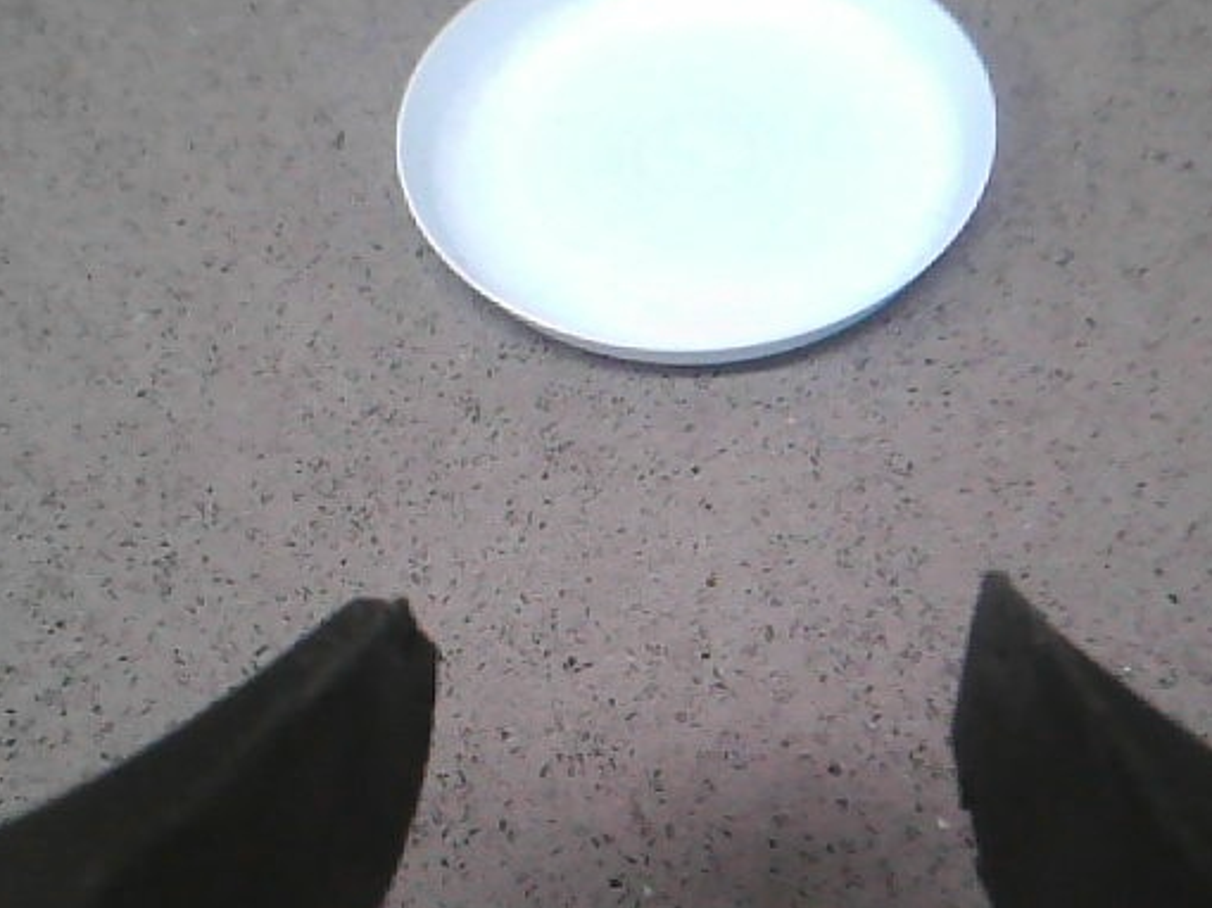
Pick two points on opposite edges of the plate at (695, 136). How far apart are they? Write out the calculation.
Physical span ≈ 18.2 cm
Edge pixels: (398, 144), (994, 144)
Apparent span = 994 − 398 = 596 px
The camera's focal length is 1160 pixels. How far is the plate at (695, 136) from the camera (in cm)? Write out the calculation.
Distance from the camera = focal length × physical span ÷ apparent span = 1160 × 18.2 ÷ 596 = 35.4 cm
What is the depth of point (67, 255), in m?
0.37
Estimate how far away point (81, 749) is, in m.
0.28
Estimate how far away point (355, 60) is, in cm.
41.1
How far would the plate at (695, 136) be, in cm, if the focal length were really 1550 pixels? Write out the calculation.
Distance from the camera = focal length × physical span ÷ apparent span = 1550 × 18.2 ÷ 596 = 47.3 cm
